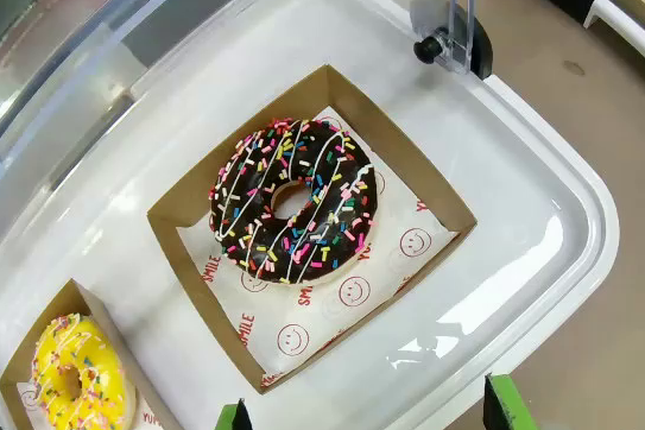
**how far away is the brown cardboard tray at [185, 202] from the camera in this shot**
252 millimetres.

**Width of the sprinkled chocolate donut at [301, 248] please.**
89 millimetres.

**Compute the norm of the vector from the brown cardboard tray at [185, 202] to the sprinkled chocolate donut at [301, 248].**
92 millimetres.

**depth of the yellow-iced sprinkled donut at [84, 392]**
227 millimetres.

